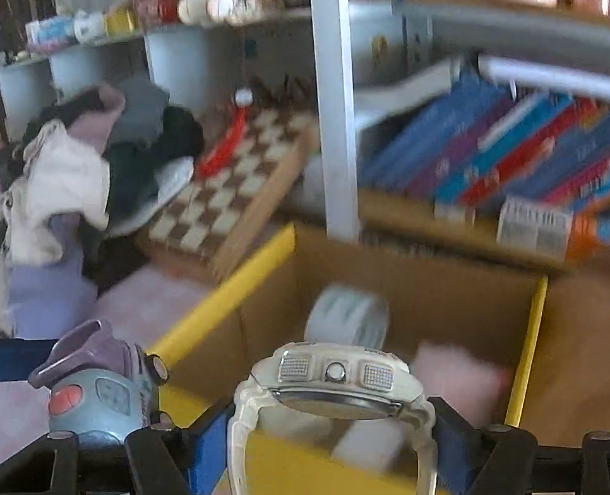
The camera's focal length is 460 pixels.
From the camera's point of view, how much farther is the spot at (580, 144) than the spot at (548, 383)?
It's 17.4 cm deeper.
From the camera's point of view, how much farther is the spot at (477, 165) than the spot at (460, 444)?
It's 47.3 cm deeper.
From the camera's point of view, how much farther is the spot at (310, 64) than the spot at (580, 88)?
It's 49.7 cm deeper.
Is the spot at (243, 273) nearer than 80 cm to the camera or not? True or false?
True.
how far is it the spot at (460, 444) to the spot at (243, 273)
About 30.2 cm, straight-line.
